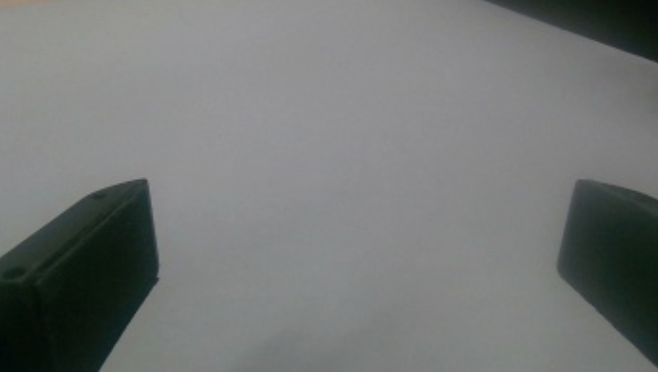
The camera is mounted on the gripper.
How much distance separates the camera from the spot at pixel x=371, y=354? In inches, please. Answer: It's 5.5 in away.
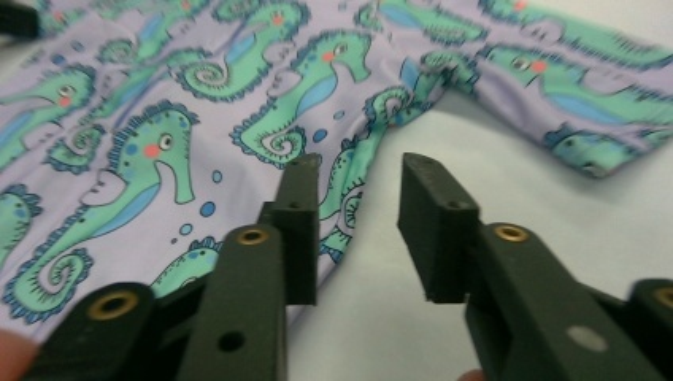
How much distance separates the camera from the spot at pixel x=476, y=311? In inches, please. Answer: It's 2.9 in away.
